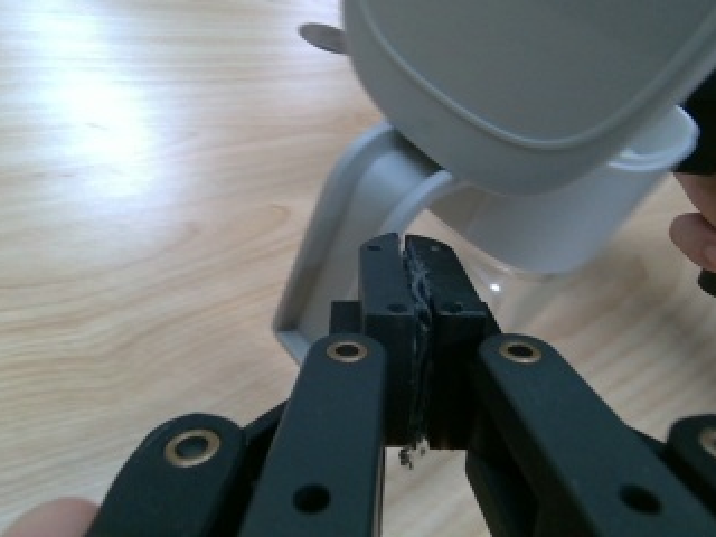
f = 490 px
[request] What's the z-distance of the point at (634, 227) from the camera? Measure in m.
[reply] ~0.305 m
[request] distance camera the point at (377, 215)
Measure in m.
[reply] ~0.122 m
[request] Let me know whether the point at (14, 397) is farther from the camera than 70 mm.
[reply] yes
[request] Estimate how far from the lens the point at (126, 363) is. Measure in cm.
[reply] ~15.0 cm
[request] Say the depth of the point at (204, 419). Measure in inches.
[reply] ~2.5 in
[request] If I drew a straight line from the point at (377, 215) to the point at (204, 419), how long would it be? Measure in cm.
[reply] ~7.1 cm
